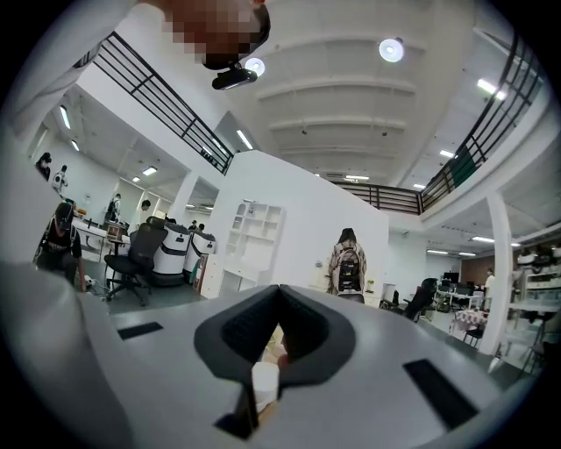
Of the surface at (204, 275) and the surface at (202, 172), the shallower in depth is the surface at (204, 275).
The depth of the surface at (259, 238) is 2.40 m.
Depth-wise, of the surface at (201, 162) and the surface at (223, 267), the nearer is the surface at (223, 267).
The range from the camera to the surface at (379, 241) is 1.85 m.
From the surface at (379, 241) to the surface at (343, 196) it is 0.99 m.
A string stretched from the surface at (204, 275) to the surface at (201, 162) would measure 2.72 m.
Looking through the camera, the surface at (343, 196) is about 2.26 m away.
